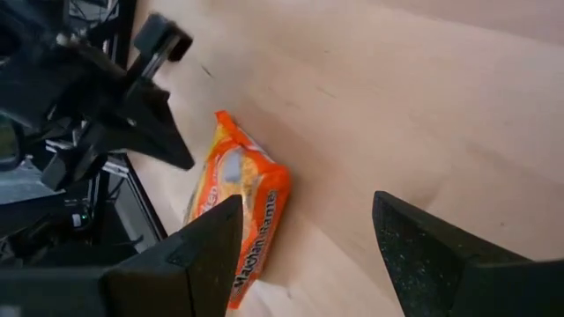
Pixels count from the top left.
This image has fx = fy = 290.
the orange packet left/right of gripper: left
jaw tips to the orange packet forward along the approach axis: 10 centimetres
